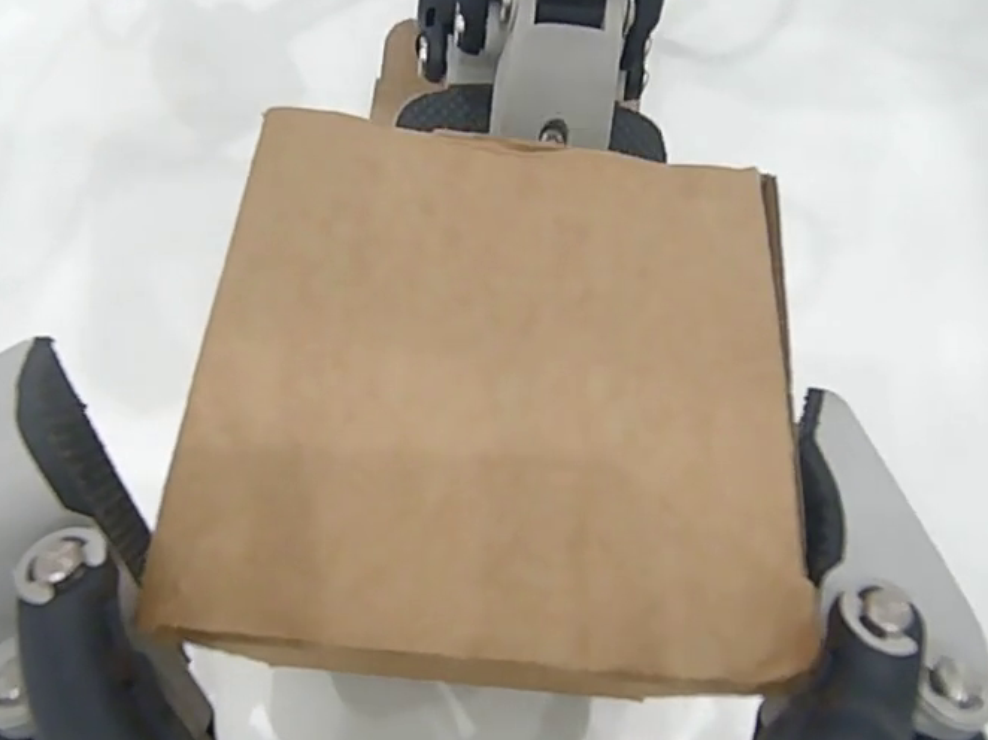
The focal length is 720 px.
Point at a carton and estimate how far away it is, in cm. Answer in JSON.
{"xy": [488, 415], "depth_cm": 9.6}
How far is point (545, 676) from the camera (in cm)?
9.3
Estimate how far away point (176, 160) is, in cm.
20.6
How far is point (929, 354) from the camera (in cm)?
19.8
